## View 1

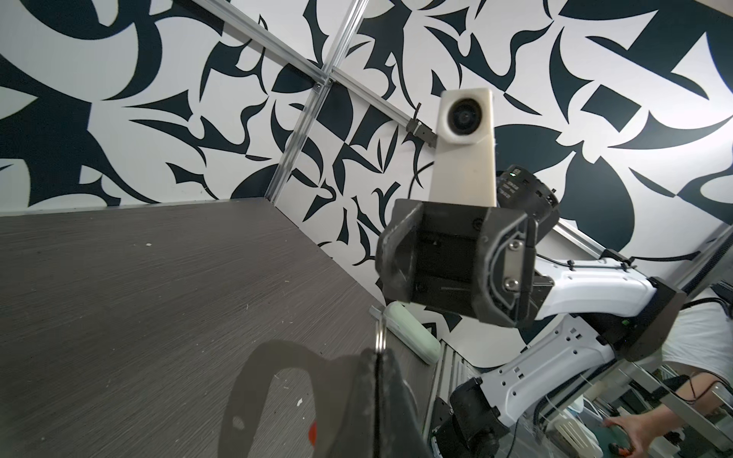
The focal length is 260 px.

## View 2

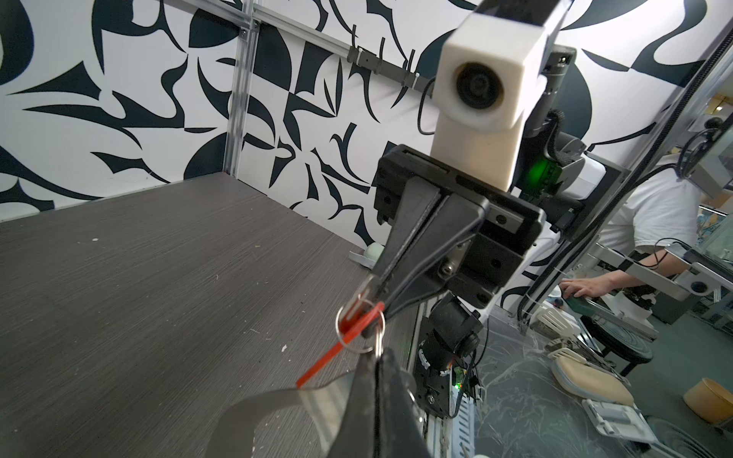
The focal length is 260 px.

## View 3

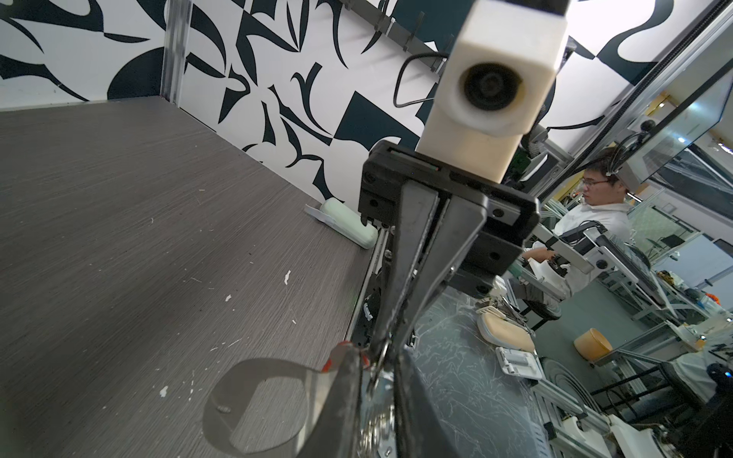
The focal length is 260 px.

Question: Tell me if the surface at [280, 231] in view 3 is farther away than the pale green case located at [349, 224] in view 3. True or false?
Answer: False

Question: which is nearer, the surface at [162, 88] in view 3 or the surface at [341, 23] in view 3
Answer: The surface at [341, 23] in view 3

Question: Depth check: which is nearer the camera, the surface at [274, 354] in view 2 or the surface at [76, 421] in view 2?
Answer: The surface at [76, 421] in view 2

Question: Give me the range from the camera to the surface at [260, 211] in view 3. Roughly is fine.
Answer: 60 cm

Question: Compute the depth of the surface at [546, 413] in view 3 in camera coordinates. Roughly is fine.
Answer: 61 cm

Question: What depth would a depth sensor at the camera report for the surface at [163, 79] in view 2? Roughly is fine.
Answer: 59 cm

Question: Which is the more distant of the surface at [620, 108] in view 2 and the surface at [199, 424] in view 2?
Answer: The surface at [620, 108] in view 2

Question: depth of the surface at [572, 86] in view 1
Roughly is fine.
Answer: 60 cm

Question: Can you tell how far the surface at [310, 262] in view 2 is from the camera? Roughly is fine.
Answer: 63 cm

